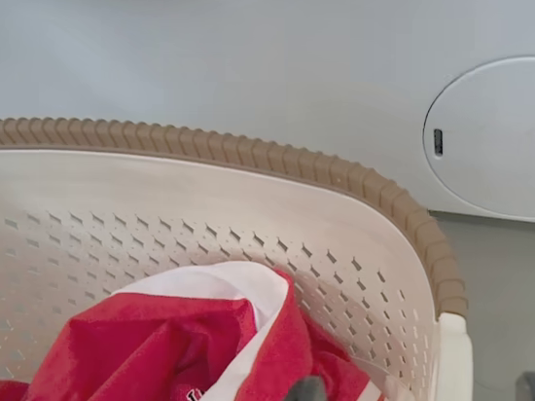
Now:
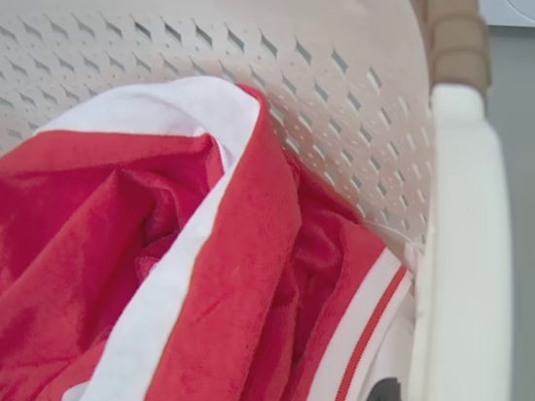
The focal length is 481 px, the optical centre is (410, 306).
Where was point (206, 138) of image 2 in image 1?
[244, 301]
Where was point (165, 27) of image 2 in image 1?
[231, 237]
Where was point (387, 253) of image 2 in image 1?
[371, 384]
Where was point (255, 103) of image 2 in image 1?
[285, 282]
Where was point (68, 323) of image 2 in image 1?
out of view
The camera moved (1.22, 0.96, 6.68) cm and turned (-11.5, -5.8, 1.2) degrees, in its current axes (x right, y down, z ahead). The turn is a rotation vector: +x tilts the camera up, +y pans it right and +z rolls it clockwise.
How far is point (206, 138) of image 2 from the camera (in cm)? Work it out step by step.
Match in image 1: (244, 301)
Lens distortion: small
With the camera's turn undone = (244, 301) rotated by (11.5, 5.8, -1.2) degrees = (293, 207)
Shift in x = 293 - 206 = 87 px
Pixels from centre = 293 - 410 = -117 px
Depth = (focal length · move right - pixels from centre · move ahead) / shift = (481 · 1.22 - (-117) · 6.68) / 87 = (586.82 - (-781.56)) / 87 = 1368.38 / 87 = 15.7 cm
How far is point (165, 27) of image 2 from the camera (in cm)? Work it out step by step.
Match in image 1: (231, 237)
Lens distortion: too large to triangulate
Depth ≈ 13.0 cm
